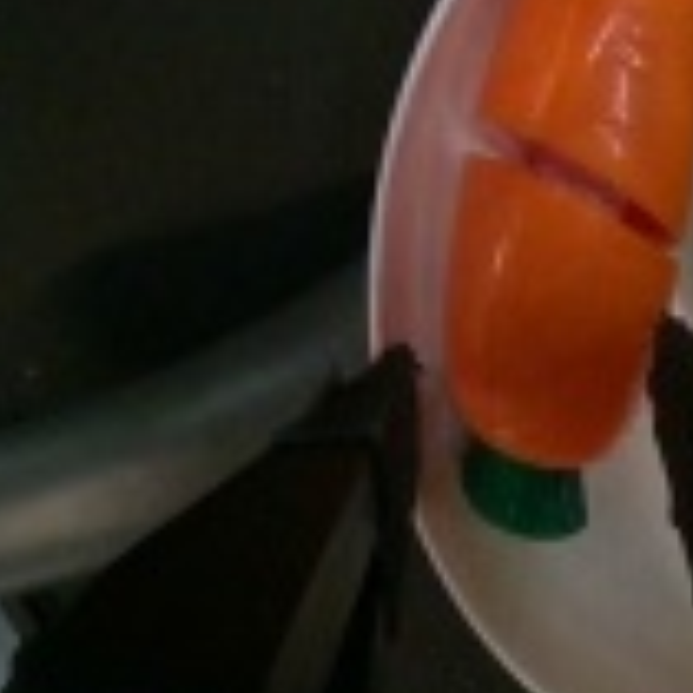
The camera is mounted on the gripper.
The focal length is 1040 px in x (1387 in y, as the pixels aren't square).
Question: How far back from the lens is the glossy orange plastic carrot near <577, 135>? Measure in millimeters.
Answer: Its depth is about 148 millimeters.

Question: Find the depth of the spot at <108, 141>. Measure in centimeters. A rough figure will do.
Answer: I'd estimate 20 centimeters.

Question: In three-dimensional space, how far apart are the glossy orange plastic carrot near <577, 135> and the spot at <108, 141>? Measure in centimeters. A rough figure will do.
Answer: Around 10 centimeters.

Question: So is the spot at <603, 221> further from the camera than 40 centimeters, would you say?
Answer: Nope.

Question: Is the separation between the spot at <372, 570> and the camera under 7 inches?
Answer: Yep.

